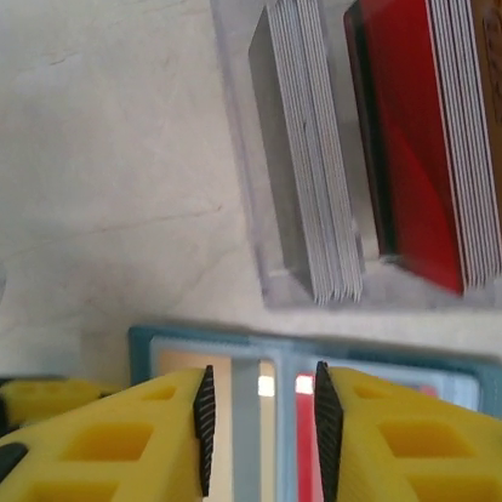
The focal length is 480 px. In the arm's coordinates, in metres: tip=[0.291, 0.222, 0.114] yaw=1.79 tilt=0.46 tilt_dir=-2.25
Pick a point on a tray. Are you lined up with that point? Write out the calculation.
Tray: at (238, 103)
Where the gripper would land: (338, 272)
Gap right in the picture ≈ -0.041 m
Gap up in the picture ≈ 0.069 m
Picture right, in the arm's axes = (cos(yaw), sin(yaw)) = (cos(1.79), sin(1.79)) = (-0.217, 0.976)
Picture up, in the arm's axes = (-sin(yaw), cos(yaw)) = (-0.976, -0.217)
Move = gap right × picture right + gap up × picture up = -0.041 × (-0.217, 0.976) + 0.069 × (-0.976, -0.217) = (-0.058, -0.055) m
Goal = tip + move = (0.291, 0.222) + (-0.058, -0.055) = (0.233, 0.167) m
Length of the move = √((-0.058)² + (-0.055)²) = 0.080 m
Lined up (within 0.02 m)? 0.080 ≥ 0.02, so no
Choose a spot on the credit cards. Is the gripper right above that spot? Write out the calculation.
Credit cards: at (408, 114)
Where the gripper would land: (338, 272)
Gap right in the picture ≈ 0.026 m
Gap up in the picture ≈ 0.058 m
Picture right, in the arm's axes = (cos(yaw), sin(yaw)) = (cos(1.79), sin(1.79)) = (-0.217, 0.976)
Picture up, in the arm's axes = (-sin(yaw), cos(yaw)) = (-0.976, -0.217)
Move = gap right × picture right + gap up × picture up = 0.026 × (-0.217, 0.976) + 0.058 × (-0.976, -0.217) = (-0.062, 0.013) m
Goal = tip + move = (0.291, 0.222) + (-0.062, 0.013) = (0.229, 0.235) m
Length of the move = √((-0.062)² + 0.013²) = 0.063 m
Lined up (within 0.02 m)? 0.063 ≥ 0.02, so no
